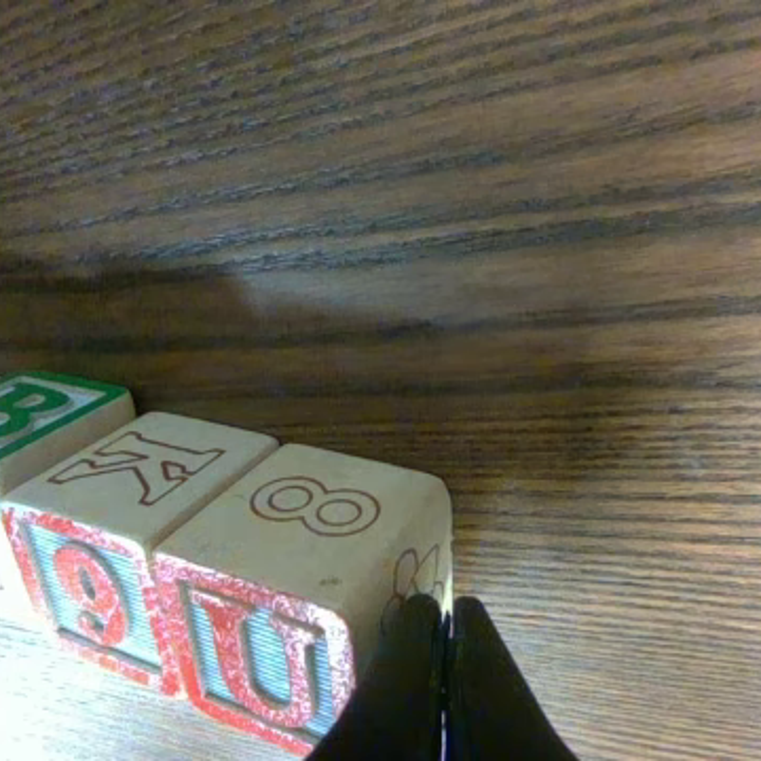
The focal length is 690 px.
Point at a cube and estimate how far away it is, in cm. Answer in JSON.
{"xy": [96, 510], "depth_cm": 9.6}
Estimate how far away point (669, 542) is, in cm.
9.3
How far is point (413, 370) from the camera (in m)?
0.099
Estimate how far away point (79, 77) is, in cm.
10.3
